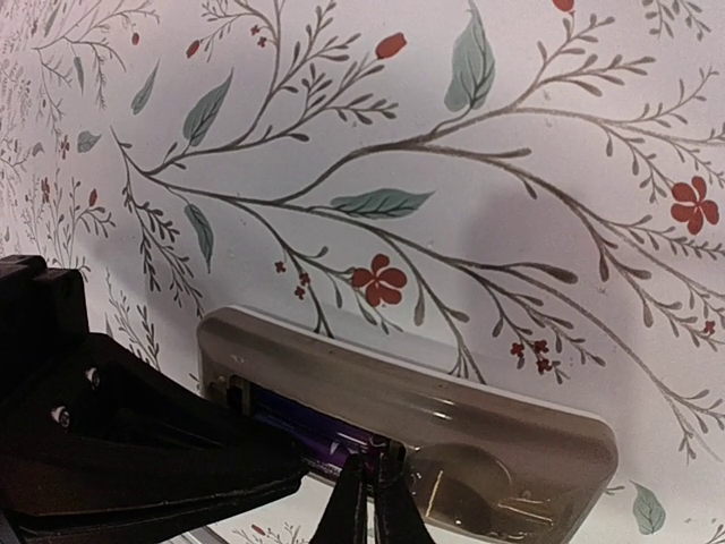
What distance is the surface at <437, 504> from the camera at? Approx. 0.091 m.
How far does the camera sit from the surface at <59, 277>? Approx. 0.092 m.
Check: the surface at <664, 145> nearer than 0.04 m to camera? Nope.
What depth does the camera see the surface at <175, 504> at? Approx. 0.074 m.
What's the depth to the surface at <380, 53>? Approx. 0.096 m.
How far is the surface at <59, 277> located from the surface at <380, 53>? Approx. 0.115 m.
